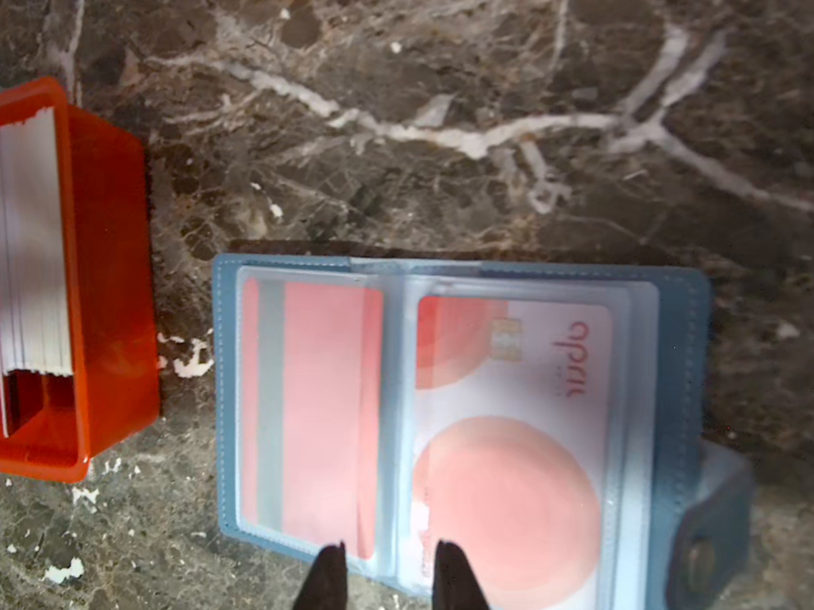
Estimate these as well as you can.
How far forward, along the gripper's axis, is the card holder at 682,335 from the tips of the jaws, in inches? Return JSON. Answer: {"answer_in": 1.7}
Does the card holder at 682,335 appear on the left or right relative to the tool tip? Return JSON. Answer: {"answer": "right"}
